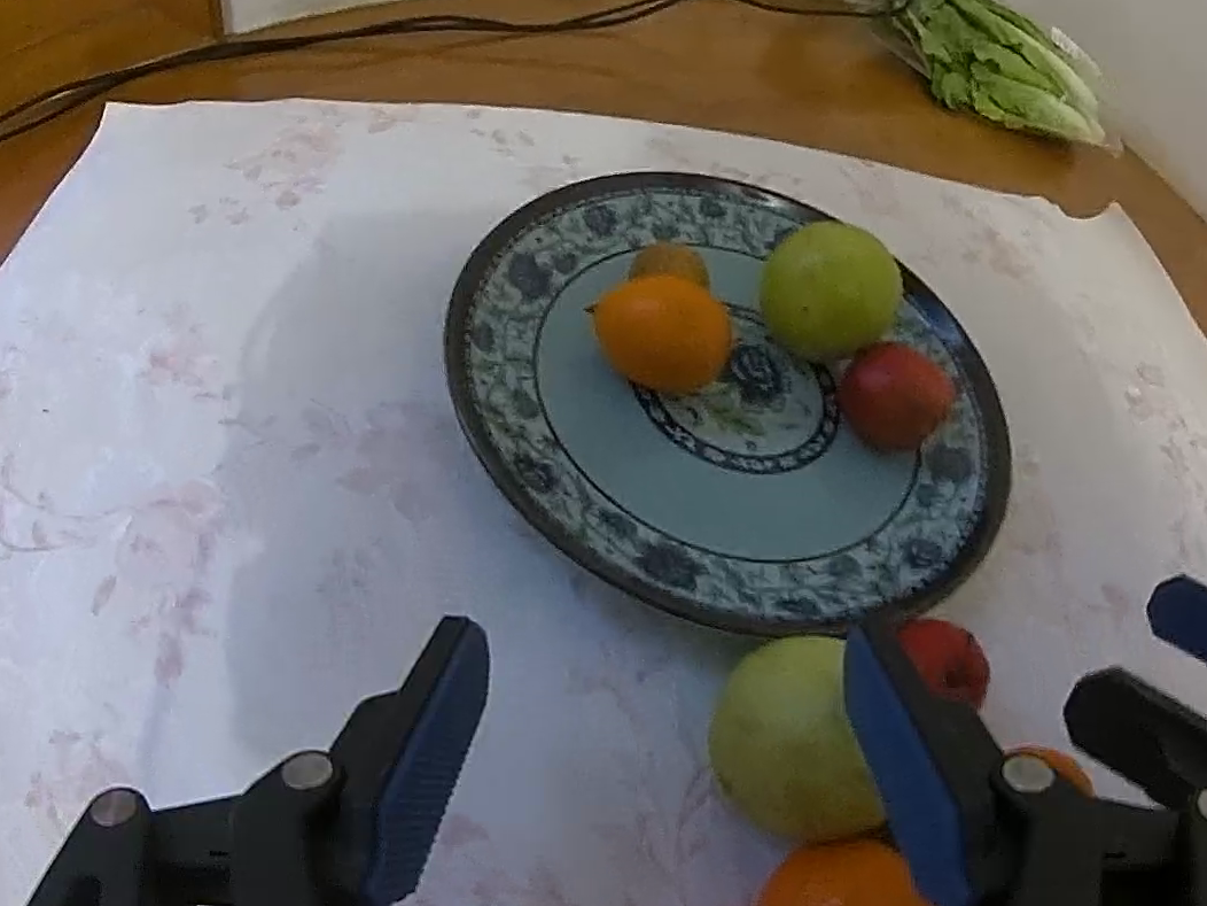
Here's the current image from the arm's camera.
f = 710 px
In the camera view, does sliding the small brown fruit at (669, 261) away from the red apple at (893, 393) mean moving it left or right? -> Left.
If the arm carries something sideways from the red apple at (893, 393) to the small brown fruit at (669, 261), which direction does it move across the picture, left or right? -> Left.
